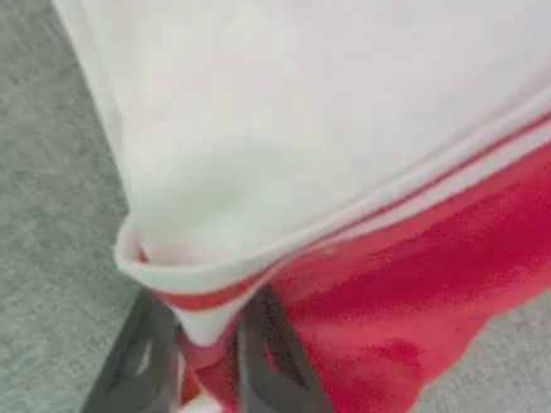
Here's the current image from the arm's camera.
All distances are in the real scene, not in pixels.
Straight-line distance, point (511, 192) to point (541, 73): 2.4 cm.
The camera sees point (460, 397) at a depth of 13.9 cm.
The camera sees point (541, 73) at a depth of 9.6 cm.
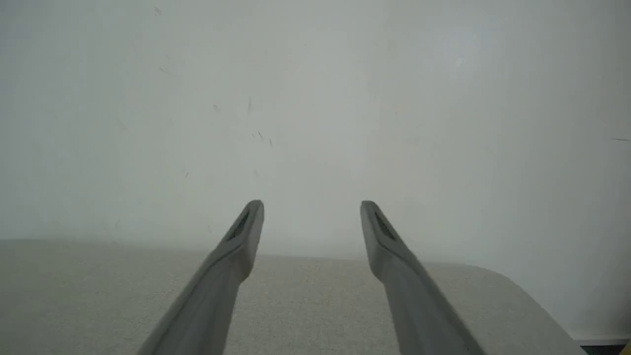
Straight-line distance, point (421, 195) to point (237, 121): 38.1 cm.
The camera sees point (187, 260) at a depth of 41.0 cm.
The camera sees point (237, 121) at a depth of 44.6 cm.
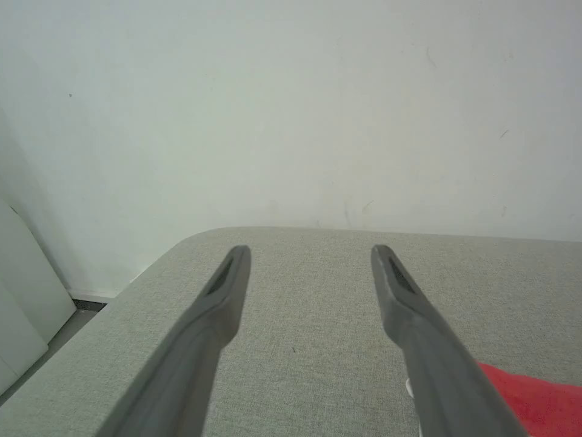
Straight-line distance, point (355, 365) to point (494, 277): 18.4 cm.
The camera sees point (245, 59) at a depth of 44.7 cm.
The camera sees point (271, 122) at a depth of 48.7 cm.
